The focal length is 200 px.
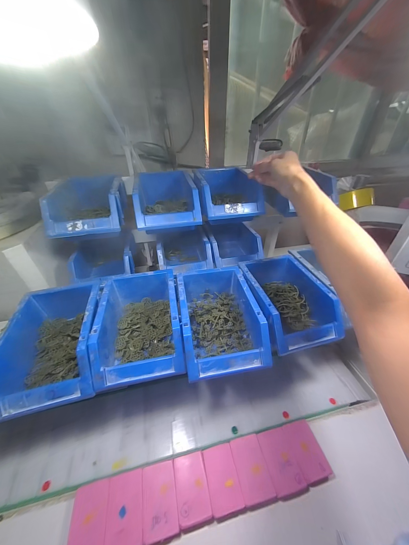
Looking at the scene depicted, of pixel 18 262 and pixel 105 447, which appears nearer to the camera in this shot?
pixel 105 447

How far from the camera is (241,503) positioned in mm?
261

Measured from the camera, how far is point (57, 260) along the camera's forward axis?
448mm

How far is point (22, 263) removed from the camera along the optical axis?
36.1 centimetres

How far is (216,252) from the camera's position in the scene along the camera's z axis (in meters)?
0.462

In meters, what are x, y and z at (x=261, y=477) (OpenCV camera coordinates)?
(0.081, 0.292, 0.280)

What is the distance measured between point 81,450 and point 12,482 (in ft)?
0.301

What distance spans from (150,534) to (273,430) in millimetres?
206

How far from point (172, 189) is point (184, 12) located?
1.553ft

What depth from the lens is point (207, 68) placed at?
0.616 metres

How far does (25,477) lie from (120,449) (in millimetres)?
136

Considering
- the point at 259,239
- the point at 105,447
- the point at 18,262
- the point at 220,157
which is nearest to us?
the point at 105,447

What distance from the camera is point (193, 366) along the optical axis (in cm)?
27.0

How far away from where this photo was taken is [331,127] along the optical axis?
901 mm

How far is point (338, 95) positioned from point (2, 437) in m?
1.433

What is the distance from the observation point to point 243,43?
617mm

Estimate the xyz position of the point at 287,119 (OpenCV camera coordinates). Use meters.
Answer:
(0.352, -0.653, 0.837)

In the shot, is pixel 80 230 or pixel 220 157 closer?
pixel 80 230

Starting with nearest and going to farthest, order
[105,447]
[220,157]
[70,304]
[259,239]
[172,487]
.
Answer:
[172,487], [105,447], [70,304], [259,239], [220,157]

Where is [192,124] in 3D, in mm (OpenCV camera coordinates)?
(-42, -502, 666)

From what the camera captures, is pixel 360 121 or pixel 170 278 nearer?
pixel 170 278

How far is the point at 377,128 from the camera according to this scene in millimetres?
822

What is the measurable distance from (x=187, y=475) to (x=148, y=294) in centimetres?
28.6
